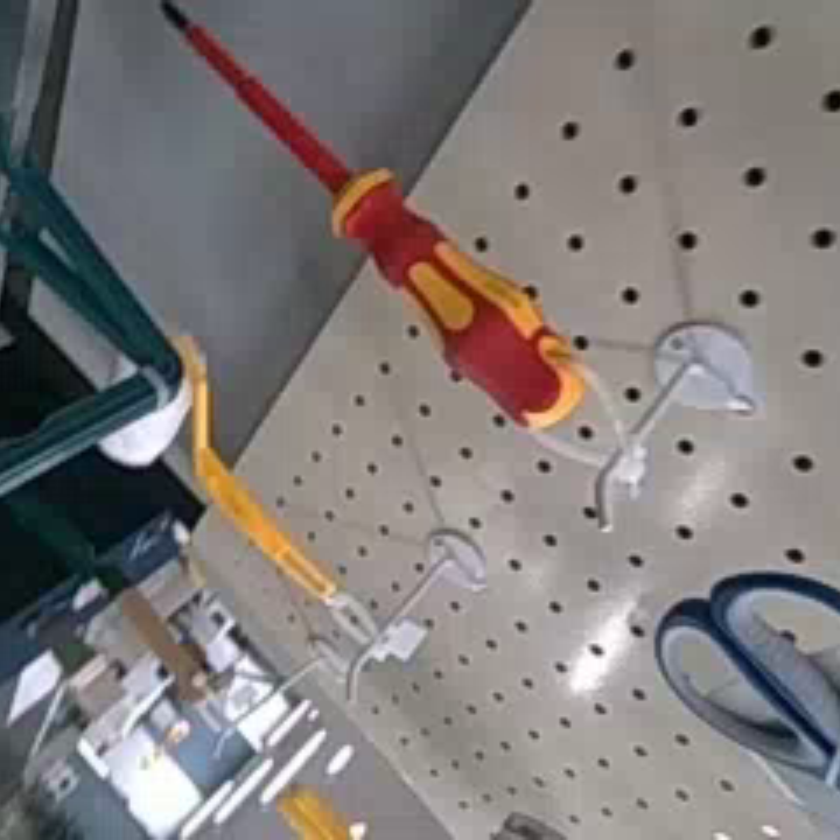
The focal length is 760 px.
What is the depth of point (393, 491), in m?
0.415
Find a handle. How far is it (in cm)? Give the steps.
Location: (505, 351)
Edge pixels: (347, 188), (570, 410)
Span in the image = √((570 − 347)² + (410 − 188)²) = 315 px
True span ≈ 9.9 cm
Distance = focal length × true span ÷ span in the image = 760 × 9.9 ÷ 315 = 23.9 cm
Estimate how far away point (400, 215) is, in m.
0.242
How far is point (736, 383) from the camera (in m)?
0.272
